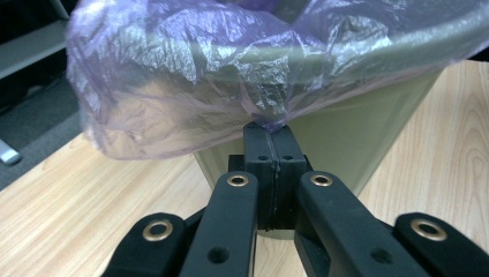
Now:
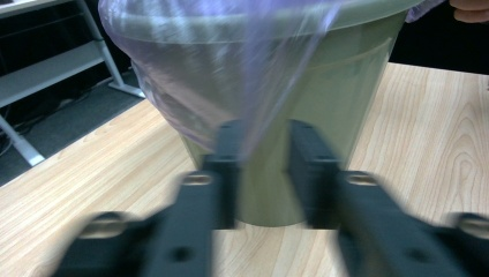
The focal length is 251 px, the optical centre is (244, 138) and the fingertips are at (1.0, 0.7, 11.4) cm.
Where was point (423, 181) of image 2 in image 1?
[439, 182]
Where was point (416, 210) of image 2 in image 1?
[436, 213]
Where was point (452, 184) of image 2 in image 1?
[467, 183]
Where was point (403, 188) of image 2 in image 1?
[419, 190]
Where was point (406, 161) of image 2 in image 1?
[419, 159]
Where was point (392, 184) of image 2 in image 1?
[408, 185]
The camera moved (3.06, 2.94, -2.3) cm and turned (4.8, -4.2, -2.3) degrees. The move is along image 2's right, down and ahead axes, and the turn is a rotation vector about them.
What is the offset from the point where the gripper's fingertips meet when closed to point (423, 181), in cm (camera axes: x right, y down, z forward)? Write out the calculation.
Same point in image 1: (439, 182)
Lens distortion: small
Corrected for the turn = (439, 182) rotated by (-4.8, 4.2, 2.3) degrees = (472, 217)
Disparity in x = 472 − 423 = 49 px
Pixels from centre = 472 − 244 = 228 px
Depth = (focal length × move right − pixels from centre × move ahead) ÷ disparity = (251 × 3.06 − 228 × (-2.3)) ÷ 49 = (768.06 − (-524.4)) ÷ 49 = 1292.46 ÷ 49 = 26.4 cm
Right of the camera ≈ 19.1 cm
Down from the camera ≈ 4.6 cm
From the fingertips = (right, down, depth) − fingertips = (19.1, 4.6, 26.4) − (1.0, 0.7, 11.4) = (18.1, 3.9, 15.0) cm
Between the fingers? no
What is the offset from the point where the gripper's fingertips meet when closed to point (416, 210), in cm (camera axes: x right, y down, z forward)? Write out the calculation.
Same point in image 1: (436, 213)
Lens distortion: small
Corrected for the turn = (436, 213) rotated by (-4.8, 4.2, 2.3) degrees = (470, 251)
Disparity in x = 470 − 416 = 54 px
Pixels from centre = 470 − 244 = 226 px
Depth = (focal length × move right − pixels from centre × move ahead) ÷ disparity = (251 × 3.06 − 226 × (-2.3)) ÷ 54 = (768.06 − (-519.8)) ÷ 54 = 1287.86 ÷ 54 = 23.8 cm
Right of the camera ≈ 16.5 cm
Down from the camera ≈ 6.9 cm
From the fingertips = (right, down, depth) − fingertips = (16.5, 6.9, 23.8) − (1.0, 0.7, 11.4) = (15.5, 6.2, 12.4) cm
Between the fingers? no
